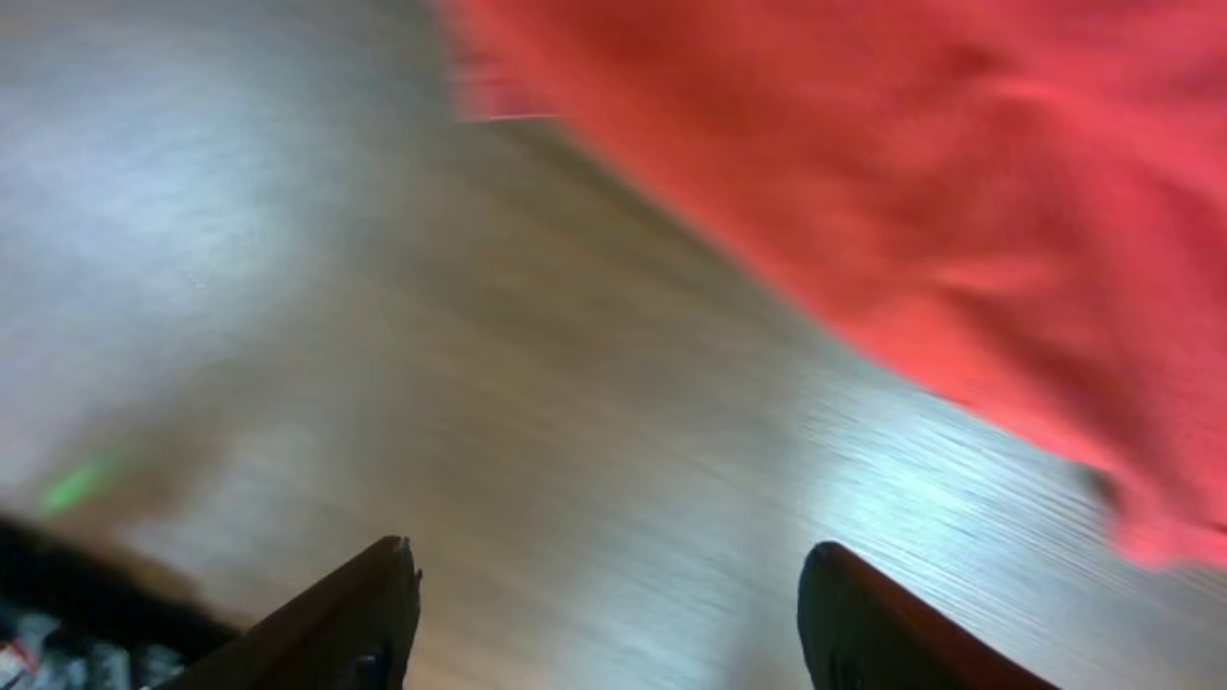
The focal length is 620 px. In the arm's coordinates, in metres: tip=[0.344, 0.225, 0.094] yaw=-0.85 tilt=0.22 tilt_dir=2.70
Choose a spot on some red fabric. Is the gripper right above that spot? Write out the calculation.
Red fabric: at (944, 156)
Where the gripper would land: (679, 292)
Gap right in the image ≈ 0.062 m
Gap up in the image ≈ 0.043 m
Image right, in the arm's axes = (cos(yaw), sin(yaw)) = (cos(-0.85), sin(-0.85)) = (0.660, -0.751)
Image up, in the arm's axes = (-sin(yaw), cos(yaw)) = (0.751, 0.660)
Move = gap right × image right + gap up × image up = 0.062 × (0.660, -0.751) + 0.043 × (0.751, 0.660) = (0.073, -0.018) m
Target = tip + move = (0.344, 0.225) + (0.073, -0.018) = (0.417, 0.207) m
Length of the move = √(0.073² + (-0.018)²) = 0.075 m
Lined up (within 0.02 m)? 0.075 ≥ 0.02, so no
